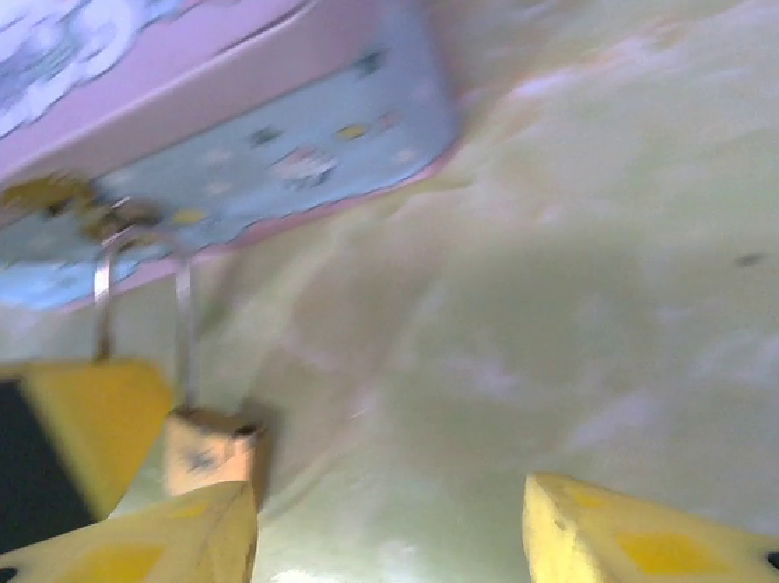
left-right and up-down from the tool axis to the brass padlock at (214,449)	4.8 centimetres left / 3.2 centimetres down
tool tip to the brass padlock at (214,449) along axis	5.0 centimetres
